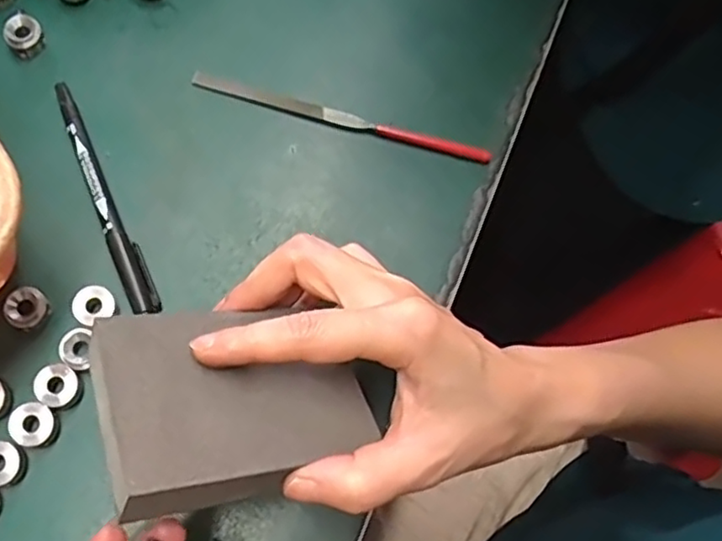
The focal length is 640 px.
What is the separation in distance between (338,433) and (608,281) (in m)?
0.539

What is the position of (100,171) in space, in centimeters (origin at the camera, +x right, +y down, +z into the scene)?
(-13.1, -4.9, 31.4)

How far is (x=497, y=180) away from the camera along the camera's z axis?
0.346m

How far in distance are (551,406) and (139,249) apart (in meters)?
0.196

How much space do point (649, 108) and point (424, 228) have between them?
0.807 ft

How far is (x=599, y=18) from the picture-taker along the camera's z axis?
1.645 feet

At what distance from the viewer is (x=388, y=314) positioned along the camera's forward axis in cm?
22.3

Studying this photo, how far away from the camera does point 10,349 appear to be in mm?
280

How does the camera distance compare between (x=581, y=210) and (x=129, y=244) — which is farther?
(x=581, y=210)

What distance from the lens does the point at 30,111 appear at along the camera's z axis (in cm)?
32.3

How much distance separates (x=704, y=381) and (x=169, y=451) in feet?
0.776

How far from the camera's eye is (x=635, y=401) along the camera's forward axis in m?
0.275

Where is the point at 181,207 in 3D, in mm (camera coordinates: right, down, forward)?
(-89, -31, 316)

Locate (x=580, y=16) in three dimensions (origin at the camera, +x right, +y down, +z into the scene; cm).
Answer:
(15.1, -17.8, 51.6)

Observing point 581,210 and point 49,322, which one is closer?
point 49,322

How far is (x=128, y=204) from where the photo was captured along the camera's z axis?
312 mm

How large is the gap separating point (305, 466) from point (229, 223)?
0.478 feet

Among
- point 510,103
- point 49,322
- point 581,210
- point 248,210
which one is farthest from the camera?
point 581,210

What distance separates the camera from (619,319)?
0.729 meters

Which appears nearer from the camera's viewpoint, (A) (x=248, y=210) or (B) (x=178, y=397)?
(B) (x=178, y=397)

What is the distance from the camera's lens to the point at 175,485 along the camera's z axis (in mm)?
189

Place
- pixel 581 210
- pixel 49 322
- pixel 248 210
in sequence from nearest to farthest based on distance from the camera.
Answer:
1. pixel 49 322
2. pixel 248 210
3. pixel 581 210

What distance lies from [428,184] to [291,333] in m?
0.150
